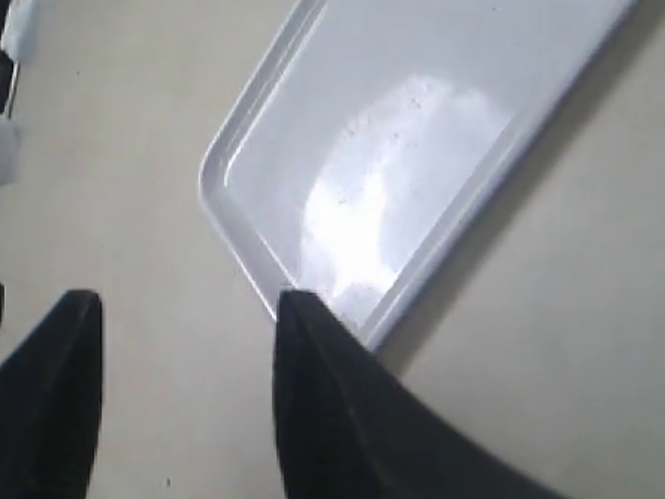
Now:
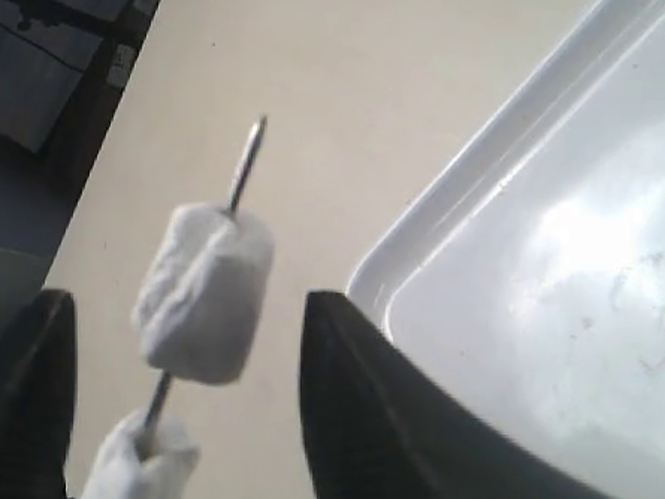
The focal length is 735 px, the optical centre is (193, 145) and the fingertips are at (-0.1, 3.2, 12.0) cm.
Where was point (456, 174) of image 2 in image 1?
[253, 84]
